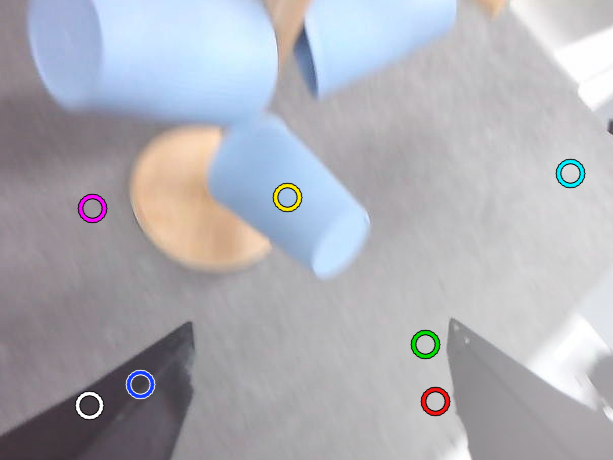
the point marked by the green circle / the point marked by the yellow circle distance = 10.7 inches
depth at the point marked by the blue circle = 3.7 inches
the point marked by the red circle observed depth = 18.5 inches
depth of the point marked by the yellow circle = 12.3 inches
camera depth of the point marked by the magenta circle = 17.1 inches
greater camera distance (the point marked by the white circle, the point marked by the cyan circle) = The point marked by the cyan circle
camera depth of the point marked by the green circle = 19.5 inches
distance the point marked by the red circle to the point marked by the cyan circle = 18.0 inches
